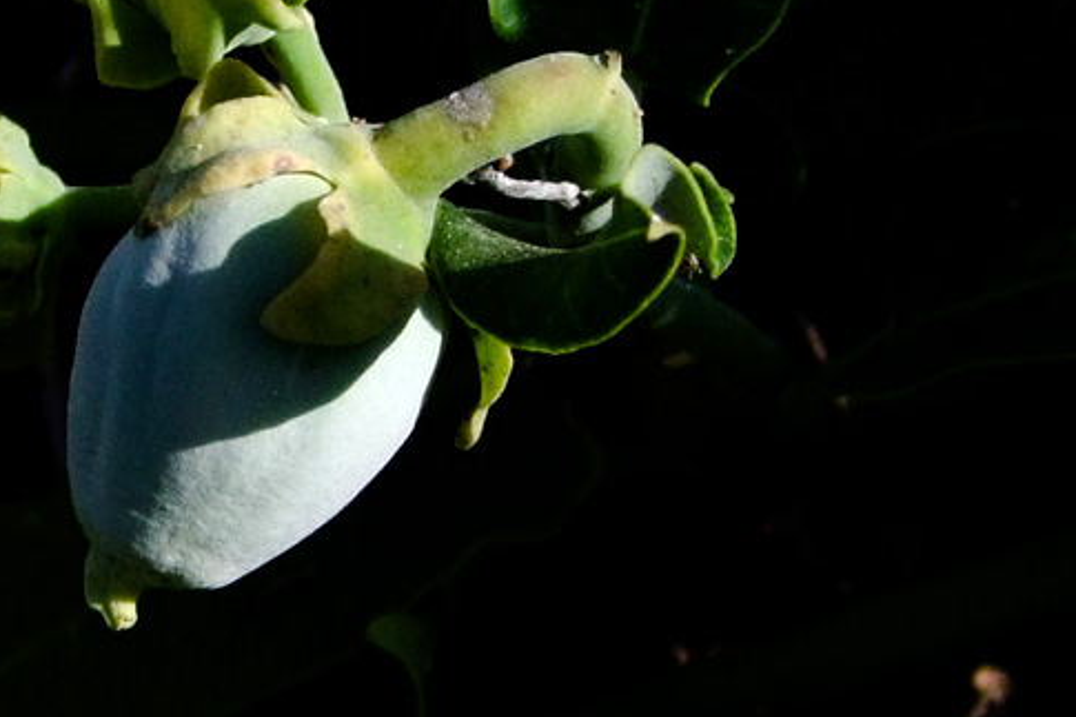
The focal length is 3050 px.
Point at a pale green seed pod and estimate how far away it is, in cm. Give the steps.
Pixel: (225, 400)
Edge pixels: (123, 622), (322, 183)
Apparent size = √((322 - 123)² + (622 - 183)²) = 482 px
Physical size ≈ 2.6 cm
Depth = focal length × physical size / apparent size = 3050 × 2.6 / 482 = 16.5 cm
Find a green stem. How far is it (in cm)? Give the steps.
Pixel: (518, 125)
Edge pixels: (376, 152), (637, 103)
Apparent size = √((637 - 376)² + (152 - 103)²) = 266 px
Physical size ≈ 1.4 cm
Depth = focal length × physical size / apparent size = 3050 × 1.4 / 266 = 16.1 cm
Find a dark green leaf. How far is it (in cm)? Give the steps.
Pixel: (553, 276)
Edge pixels: (438, 280), (673, 274)
Apparent size = √((673 - 438)² + (280 - 274)²) = 235 px
Physical size ≈ 1.3 cm
Depth = focal length × physical size / apparent size = 3050 × 1.3 / 235 = 16.9 cm
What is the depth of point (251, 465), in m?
0.165
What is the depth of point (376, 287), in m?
0.161
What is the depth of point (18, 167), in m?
0.184
